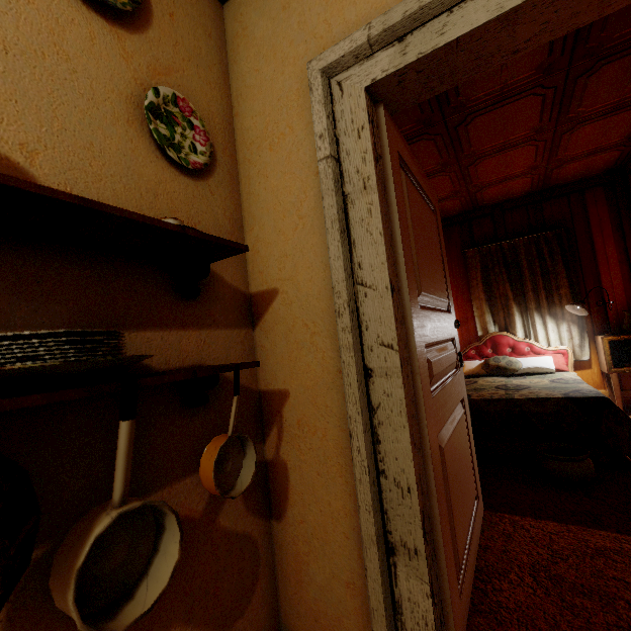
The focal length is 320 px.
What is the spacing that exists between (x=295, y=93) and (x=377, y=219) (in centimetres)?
71

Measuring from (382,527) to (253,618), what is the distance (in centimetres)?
65

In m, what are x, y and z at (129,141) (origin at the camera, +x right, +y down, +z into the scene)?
(-0.63, -0.59, 1.10)

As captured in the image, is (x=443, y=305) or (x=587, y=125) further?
(x=587, y=125)

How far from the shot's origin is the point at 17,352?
1.96ft

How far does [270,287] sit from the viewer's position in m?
1.43

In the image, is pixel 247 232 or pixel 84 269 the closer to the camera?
pixel 84 269

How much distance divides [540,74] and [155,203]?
281 centimetres

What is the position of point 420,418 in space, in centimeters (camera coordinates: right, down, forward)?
(39, 38, 120)

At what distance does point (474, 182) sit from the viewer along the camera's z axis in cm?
393

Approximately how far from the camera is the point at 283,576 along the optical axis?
136cm

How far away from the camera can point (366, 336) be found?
1.19 metres

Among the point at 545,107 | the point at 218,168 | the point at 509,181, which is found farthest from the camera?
the point at 509,181

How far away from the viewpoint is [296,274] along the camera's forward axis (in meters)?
1.36

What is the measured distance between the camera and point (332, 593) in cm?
124

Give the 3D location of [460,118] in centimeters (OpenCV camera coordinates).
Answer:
(122, -165, 271)

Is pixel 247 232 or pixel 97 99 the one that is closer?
pixel 97 99

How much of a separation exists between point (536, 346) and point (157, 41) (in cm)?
488

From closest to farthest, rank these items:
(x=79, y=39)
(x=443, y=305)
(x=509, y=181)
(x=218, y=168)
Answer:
(x=79, y=39), (x=218, y=168), (x=443, y=305), (x=509, y=181)

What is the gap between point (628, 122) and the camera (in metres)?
3.03

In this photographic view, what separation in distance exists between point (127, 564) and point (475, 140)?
374 cm

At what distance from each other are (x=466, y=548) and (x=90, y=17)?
255 cm

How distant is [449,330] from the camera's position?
1.89 metres
